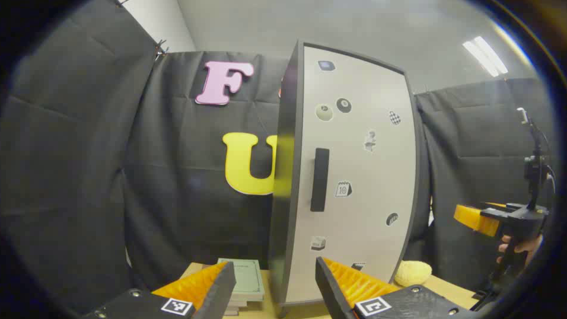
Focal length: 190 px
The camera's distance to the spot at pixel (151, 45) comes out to 77 centimeters.
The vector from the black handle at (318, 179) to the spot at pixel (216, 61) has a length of 104 centimeters.
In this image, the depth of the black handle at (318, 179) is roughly 42 centimeters.
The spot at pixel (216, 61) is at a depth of 97 centimeters.
